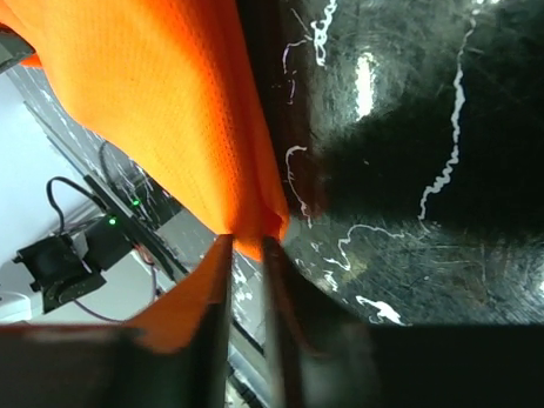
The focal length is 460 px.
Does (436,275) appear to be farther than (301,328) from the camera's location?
Yes

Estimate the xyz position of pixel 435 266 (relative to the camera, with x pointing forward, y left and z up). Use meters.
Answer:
(0.111, -0.038, -0.015)

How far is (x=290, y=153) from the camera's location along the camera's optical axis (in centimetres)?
12.8

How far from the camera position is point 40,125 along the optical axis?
0.775 m

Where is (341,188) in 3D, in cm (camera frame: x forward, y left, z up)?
(12.0, -1.8, 0.4)

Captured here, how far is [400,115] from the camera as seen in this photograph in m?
0.085

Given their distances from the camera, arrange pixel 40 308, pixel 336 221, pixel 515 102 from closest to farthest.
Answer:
1. pixel 515 102
2. pixel 336 221
3. pixel 40 308

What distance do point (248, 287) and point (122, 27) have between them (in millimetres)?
218

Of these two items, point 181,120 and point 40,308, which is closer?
point 181,120

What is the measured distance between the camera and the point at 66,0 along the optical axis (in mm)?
117

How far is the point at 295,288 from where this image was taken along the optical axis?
98 mm

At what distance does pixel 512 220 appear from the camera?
3.21 inches

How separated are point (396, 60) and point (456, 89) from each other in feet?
0.037

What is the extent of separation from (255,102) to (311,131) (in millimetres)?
16

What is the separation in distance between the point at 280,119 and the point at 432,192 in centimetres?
4.5

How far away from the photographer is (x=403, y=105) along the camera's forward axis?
83 millimetres

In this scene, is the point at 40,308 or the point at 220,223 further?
the point at 40,308

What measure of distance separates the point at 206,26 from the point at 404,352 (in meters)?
0.082

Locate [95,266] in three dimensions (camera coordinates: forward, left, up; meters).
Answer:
(0.594, 0.230, -0.081)

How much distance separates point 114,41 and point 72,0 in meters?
0.015

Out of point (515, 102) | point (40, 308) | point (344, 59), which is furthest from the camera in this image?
point (40, 308)

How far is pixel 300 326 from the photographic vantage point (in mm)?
78

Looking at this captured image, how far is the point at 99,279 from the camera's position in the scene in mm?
599
